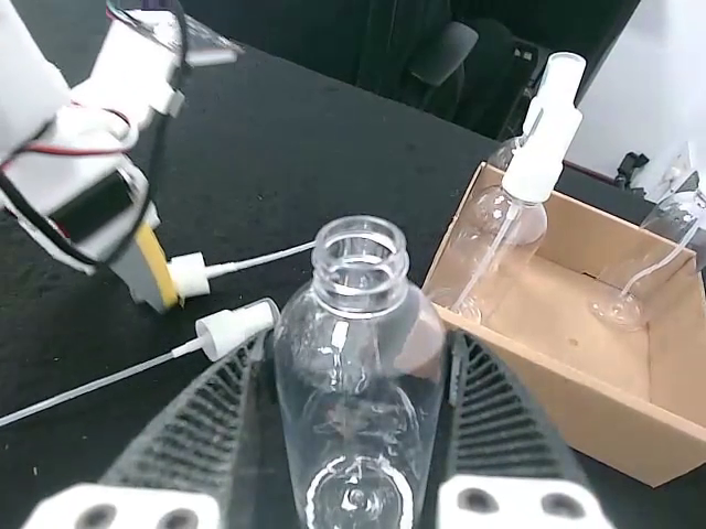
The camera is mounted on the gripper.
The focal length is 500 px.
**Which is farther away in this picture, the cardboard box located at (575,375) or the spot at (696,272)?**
the spot at (696,272)

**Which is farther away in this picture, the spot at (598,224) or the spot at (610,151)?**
the spot at (610,151)

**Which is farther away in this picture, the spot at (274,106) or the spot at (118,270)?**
the spot at (274,106)

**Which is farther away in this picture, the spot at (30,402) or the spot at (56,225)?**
the spot at (30,402)

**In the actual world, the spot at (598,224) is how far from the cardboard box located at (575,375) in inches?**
5.7 in

